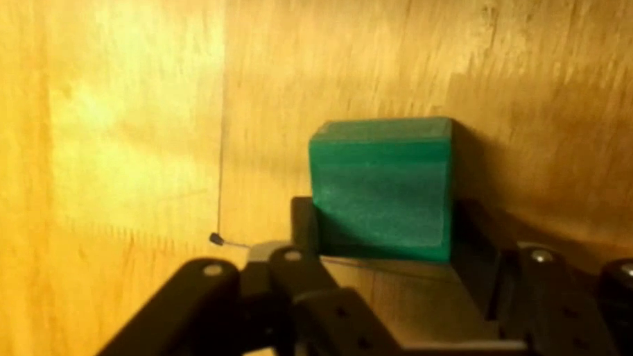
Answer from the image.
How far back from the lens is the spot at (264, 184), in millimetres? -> 202 millimetres
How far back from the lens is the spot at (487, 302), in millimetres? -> 139 millimetres
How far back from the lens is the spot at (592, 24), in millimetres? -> 162 millimetres
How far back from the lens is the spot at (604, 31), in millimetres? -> 162 millimetres
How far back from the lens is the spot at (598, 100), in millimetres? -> 165 millimetres
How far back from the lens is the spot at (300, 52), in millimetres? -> 189 millimetres
